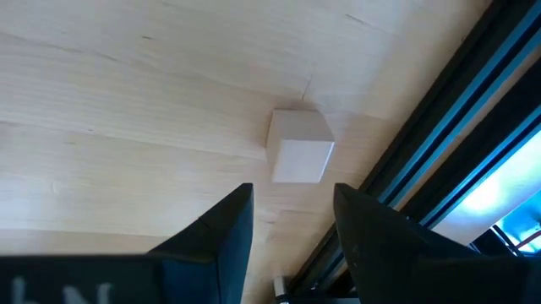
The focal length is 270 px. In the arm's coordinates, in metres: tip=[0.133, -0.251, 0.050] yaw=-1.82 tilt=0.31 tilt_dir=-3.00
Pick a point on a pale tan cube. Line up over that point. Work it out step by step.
Pale tan cube: pixel (300, 147)
Spot straight below the gripper: (281, 145)
Offset right in the image ≈ 0.010 m
Offset up in the image ≈ -0.002 m
Image right, in the arm's axes = (cos(yaw), sin(yaw)) = (cos(-1.82), sin(-1.82)) = (-0.247, -0.969)
Image up, in the arm's axes = (-sin(yaw), cos(yaw)) = (0.969, -0.247)
Move = offset right · image right + offset up · image up = 0.010 · (-0.247, -0.969) + (-0.002) · (0.969, -0.247) = (-0.004, -0.009) m
New position = tip + move = (0.133, -0.251) + (-0.004, -0.009) = (0.129, -0.260) m
Length of the move = √((-0.004)² + (-0.009)²) = 0.010 m
Already lined up (within 0.02 m)? 0.010 < 0.02, so yes
